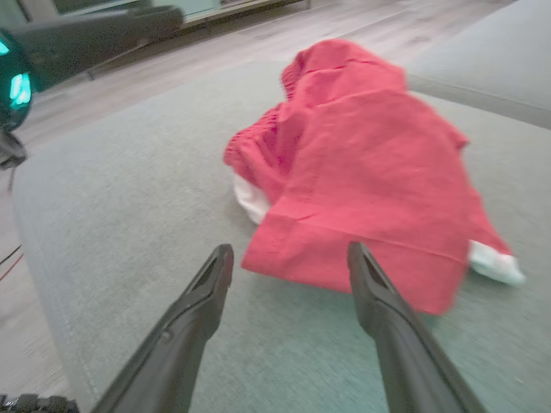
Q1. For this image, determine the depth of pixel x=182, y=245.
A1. approx. 23.2 cm

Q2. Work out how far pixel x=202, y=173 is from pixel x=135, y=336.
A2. approx. 16.3 cm

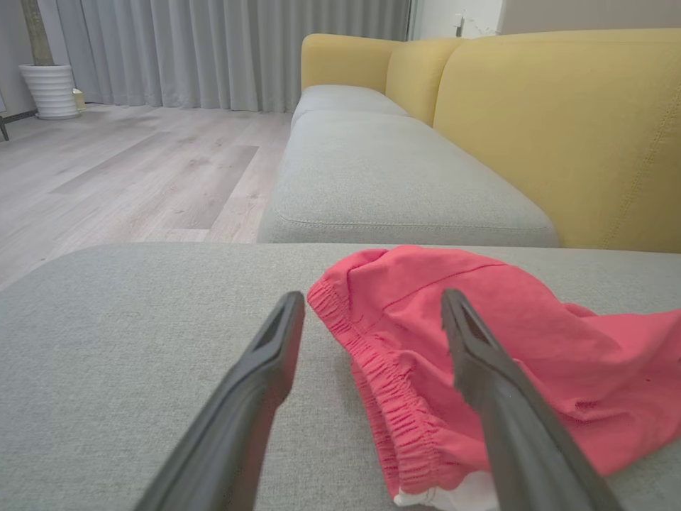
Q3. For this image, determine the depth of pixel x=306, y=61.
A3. approx. 263.4 cm

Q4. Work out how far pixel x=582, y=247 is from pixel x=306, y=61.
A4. approx. 255.4 cm

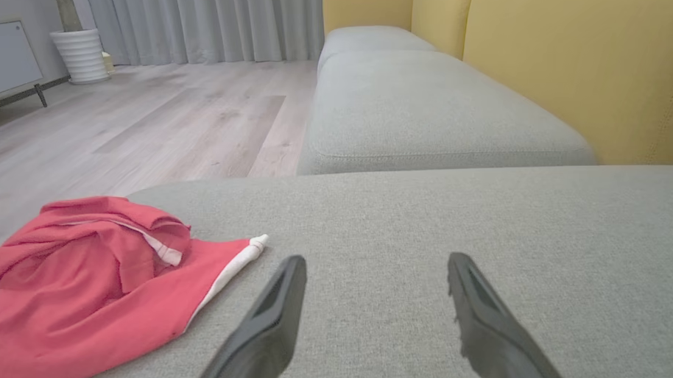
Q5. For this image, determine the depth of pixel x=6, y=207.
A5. approx. 127.4 cm

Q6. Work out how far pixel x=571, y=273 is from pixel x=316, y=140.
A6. approx. 52.2 cm

